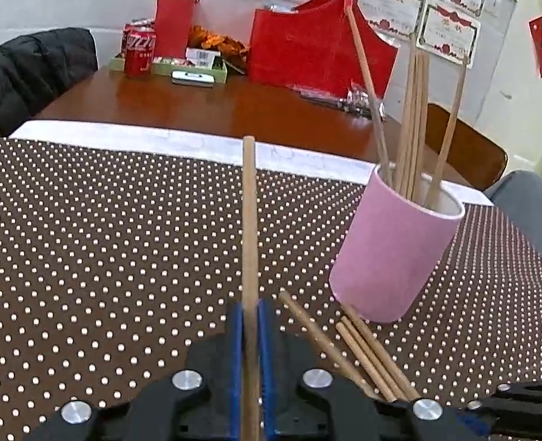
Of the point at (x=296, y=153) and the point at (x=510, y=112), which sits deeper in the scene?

The point at (x=510, y=112)

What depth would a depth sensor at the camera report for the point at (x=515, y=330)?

Approximately 30.7 cm

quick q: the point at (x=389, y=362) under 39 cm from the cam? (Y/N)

Y

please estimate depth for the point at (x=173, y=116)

Approximately 55.0 cm

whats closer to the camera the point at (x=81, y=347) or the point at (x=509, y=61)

The point at (x=81, y=347)

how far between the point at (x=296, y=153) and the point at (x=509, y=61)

Approximately 143.2 cm

